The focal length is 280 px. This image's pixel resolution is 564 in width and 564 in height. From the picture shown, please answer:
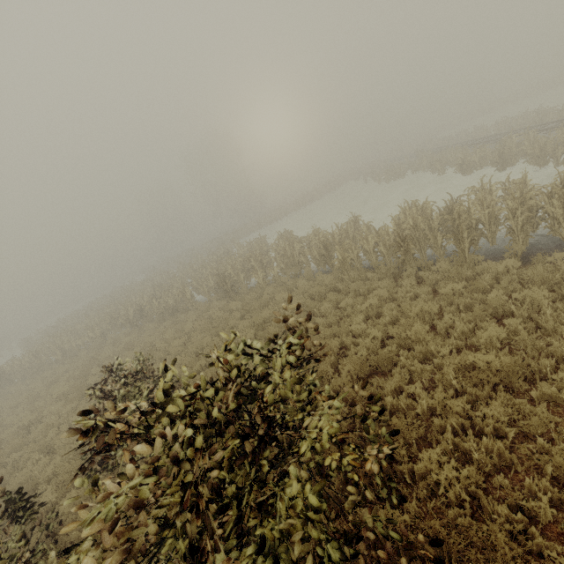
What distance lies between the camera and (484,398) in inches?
196

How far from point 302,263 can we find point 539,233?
406 inches

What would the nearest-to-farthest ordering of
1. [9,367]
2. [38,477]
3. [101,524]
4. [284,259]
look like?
[101,524] → [38,477] → [284,259] → [9,367]

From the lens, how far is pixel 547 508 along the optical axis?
3279 millimetres

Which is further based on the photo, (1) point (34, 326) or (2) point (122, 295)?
(1) point (34, 326)

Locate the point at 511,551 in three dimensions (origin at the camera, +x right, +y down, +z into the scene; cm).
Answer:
(245, 288, 301)

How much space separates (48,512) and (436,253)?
13718mm

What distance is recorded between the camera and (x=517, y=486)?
3.81 meters

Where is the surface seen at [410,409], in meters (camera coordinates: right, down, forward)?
(2.51, 2.49, 5.51)

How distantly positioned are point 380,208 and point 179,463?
24.3 m

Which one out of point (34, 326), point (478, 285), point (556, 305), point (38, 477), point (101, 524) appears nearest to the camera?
point (101, 524)

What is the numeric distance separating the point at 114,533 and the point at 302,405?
2.28 meters

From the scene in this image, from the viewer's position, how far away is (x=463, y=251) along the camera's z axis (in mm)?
8711

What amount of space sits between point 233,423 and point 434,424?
12.6ft

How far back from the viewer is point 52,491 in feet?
24.9

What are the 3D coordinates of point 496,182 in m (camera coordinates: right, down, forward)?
(8.74, -4.04, 11.48)

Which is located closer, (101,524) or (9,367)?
(101,524)

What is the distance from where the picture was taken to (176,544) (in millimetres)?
2705

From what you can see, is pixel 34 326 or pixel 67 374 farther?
pixel 34 326
